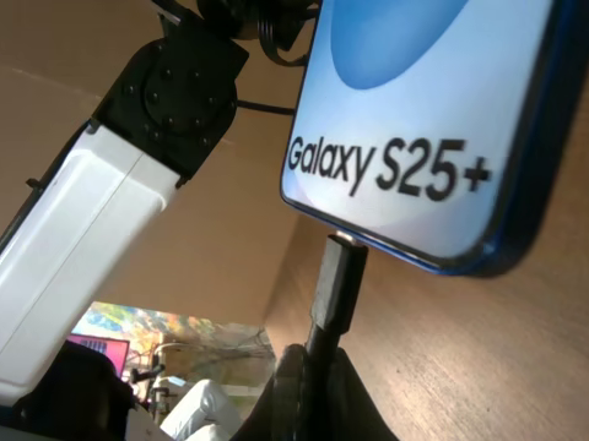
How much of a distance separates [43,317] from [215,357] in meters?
2.272

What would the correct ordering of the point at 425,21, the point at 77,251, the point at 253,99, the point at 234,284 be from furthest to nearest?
the point at 234,284 > the point at 253,99 > the point at 77,251 > the point at 425,21

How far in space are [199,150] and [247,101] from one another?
59.1 centimetres

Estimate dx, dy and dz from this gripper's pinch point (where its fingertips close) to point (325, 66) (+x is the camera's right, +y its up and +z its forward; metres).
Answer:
(0.001, 0.074, 0.006)

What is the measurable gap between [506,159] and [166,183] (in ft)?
0.689

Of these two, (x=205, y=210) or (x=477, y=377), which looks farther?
(x=205, y=210)

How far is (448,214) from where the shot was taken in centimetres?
5.9

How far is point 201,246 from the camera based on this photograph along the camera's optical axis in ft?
2.837

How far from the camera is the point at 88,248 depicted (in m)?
0.239

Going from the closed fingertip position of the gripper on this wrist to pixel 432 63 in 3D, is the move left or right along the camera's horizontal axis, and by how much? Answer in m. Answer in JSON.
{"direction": "right", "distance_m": 0.017}

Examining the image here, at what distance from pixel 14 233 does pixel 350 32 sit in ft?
0.744

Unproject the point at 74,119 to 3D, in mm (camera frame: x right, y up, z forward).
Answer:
(-383, 177, 719)

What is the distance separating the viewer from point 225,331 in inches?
98.16

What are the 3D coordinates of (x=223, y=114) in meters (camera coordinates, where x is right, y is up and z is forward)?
(-0.040, 0.061, 0.231)

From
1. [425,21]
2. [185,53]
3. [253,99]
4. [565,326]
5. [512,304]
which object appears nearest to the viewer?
[425,21]

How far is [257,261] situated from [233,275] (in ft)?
0.195

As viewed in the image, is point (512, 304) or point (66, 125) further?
point (66, 125)

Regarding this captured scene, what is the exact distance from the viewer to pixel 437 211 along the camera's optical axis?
0.199 ft

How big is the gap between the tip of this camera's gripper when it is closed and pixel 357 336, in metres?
0.513

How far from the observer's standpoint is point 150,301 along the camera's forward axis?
0.868 m

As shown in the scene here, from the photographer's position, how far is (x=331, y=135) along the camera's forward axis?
0.299ft

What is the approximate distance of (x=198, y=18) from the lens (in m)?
0.210

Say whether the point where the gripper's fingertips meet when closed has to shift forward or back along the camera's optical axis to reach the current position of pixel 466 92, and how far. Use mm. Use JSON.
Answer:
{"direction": "back", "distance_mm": 35}

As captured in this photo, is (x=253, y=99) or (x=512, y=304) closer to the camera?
(x=512, y=304)

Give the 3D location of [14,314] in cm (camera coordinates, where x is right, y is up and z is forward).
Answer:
(-16.1, -5.4, 24.0)

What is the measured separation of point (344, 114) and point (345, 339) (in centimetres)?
56.7

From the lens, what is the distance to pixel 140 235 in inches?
9.66
